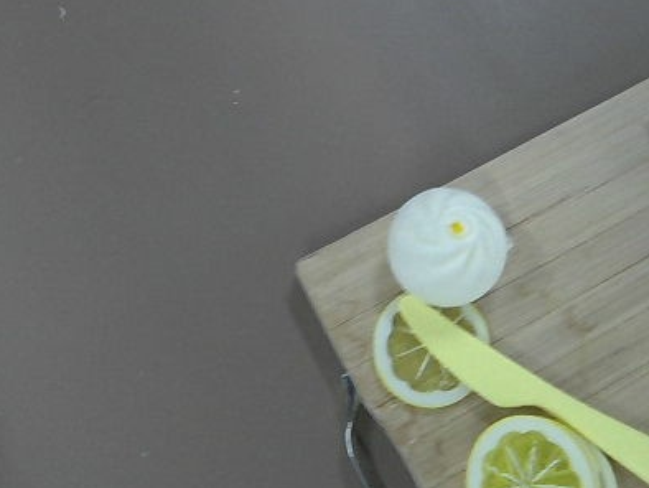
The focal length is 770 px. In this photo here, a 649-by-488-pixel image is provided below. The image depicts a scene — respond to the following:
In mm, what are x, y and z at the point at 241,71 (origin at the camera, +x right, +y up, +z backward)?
(-49, 101, -448)

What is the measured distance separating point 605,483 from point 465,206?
14.0 centimetres

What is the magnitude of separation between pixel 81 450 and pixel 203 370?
2.76 inches

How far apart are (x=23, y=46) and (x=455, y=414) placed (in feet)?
1.064

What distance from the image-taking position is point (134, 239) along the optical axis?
1.369 feet

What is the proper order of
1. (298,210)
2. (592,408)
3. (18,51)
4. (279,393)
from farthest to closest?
(18,51) > (298,210) > (279,393) > (592,408)

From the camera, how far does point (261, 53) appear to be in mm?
451

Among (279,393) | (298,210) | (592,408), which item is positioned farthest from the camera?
(298,210)

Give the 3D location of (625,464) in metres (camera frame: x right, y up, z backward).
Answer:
(0.138, -0.101, -0.355)

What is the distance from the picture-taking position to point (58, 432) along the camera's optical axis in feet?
1.272

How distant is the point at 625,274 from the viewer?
15.41 inches

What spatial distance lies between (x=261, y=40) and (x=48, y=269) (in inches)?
7.03

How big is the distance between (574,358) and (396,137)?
15.3 cm

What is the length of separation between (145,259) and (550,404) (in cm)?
21.9

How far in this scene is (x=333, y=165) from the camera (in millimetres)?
429

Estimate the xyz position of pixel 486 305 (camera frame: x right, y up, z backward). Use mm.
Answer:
(82, -31, -386)

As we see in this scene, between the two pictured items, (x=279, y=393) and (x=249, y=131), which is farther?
(x=249, y=131)

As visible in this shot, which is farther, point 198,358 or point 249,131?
point 249,131

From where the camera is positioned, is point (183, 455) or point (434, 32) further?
point (434, 32)

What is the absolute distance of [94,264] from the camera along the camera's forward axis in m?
0.414

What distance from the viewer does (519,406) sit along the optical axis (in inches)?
14.28

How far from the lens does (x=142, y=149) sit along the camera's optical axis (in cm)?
43.3

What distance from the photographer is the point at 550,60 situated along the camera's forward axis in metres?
0.447
